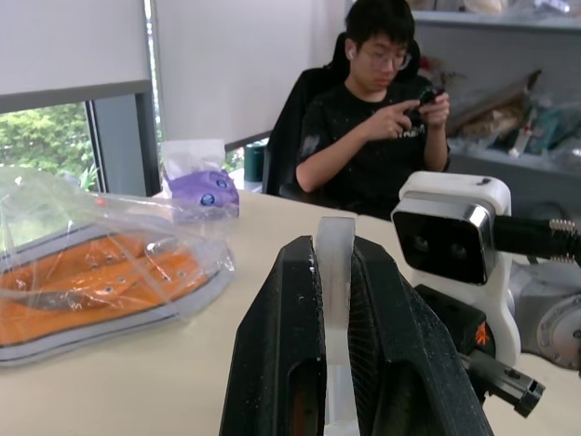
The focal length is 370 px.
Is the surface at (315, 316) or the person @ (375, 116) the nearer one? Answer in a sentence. The surface at (315, 316) is closer to the camera.
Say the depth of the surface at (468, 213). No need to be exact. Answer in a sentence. The surface at (468, 213) sits about 15 cm away.
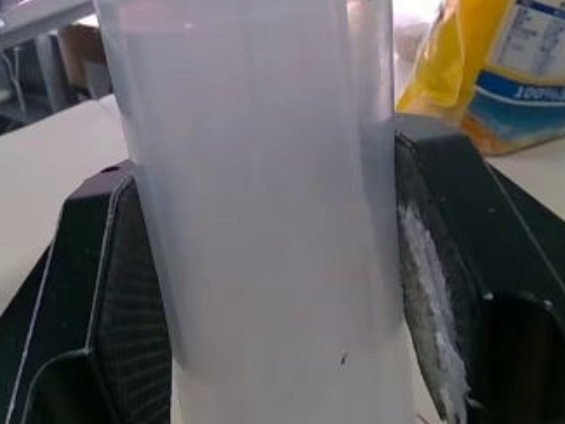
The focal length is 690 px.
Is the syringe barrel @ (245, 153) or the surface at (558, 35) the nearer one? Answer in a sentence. The syringe barrel @ (245, 153) is closer to the camera.
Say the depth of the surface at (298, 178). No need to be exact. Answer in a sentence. The surface at (298, 178) sits about 8 cm away.
